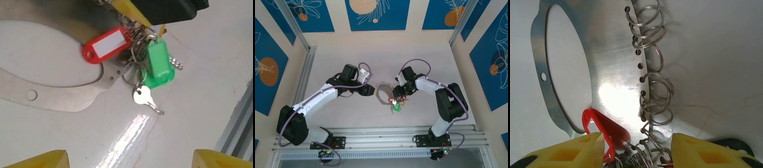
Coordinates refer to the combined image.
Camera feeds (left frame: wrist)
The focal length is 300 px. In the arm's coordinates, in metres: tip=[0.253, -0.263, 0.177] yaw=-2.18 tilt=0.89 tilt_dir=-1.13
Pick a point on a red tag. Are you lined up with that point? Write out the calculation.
Red tag: at (108, 43)
Spot straight below the gripper: (22, 152)
Error right in the picture ≈ 0.066 m
Error up in the picture ≈ 0.096 m
Picture right, in the arm's axes = (cos(yaw), sin(yaw)) = (cos(-2.18), sin(-2.18)) = (-0.572, -0.820)
Picture up, in the arm's axes = (-sin(yaw), cos(yaw)) = (0.820, -0.572)
Move = error right × picture right + error up × picture up = 0.066 × (-0.572, -0.820) + 0.096 × (0.820, -0.572) = (0.041, -0.109) m
New position = tip + move = (0.253, -0.263) + (0.041, -0.109) = (0.294, -0.372) m
Distance to move = √(0.041² + (-0.109)²) = 0.116 m
Lined up (within 0.02 m)? 0.116 ≥ 0.02, so no
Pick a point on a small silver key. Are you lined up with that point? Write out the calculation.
Small silver key: at (144, 97)
Spot straight below the gripper: (22, 152)
Error right in the picture ≈ 0.114 m
Error up in the picture ≈ 0.052 m
Picture right, in the arm's axes = (cos(yaw), sin(yaw)) = (cos(-2.18), sin(-2.18)) = (-0.572, -0.820)
Picture up, in the arm's axes = (-sin(yaw), cos(yaw)) = (0.820, -0.572)
Move = error right × picture right + error up × picture up = 0.114 × (-0.572, -0.820) + 0.052 × (0.820, -0.572) = (-0.023, -0.123) m
New position = tip + move = (0.253, -0.263) + (-0.023, -0.123) = (0.230, -0.386) m
Distance to move = √((-0.023)² + (-0.123)²) = 0.125 m
Lined up (within 0.02 m)? 0.125 ≥ 0.02, so no
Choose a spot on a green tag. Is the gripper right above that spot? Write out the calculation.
Green tag: at (156, 61)
Spot straight below the gripper: (22, 152)
Error right in the picture ≈ 0.116 m
Error up in the picture ≈ 0.083 m
Picture right, in the arm's axes = (cos(yaw), sin(yaw)) = (cos(-2.18), sin(-2.18)) = (-0.572, -0.820)
Picture up, in the arm's axes = (-sin(yaw), cos(yaw)) = (0.820, -0.572)
Move = error right × picture right + error up × picture up = 0.116 × (-0.572, -0.820) + 0.083 × (0.820, -0.572) = (0.002, -0.143) m
New position = tip + move = (0.253, -0.263) + (0.002, -0.143) = (0.255, -0.406) m
Distance to move = √(0.002² + (-0.143)²) = 0.143 m
Lined up (within 0.02 m)? 0.143 ≥ 0.02, so no
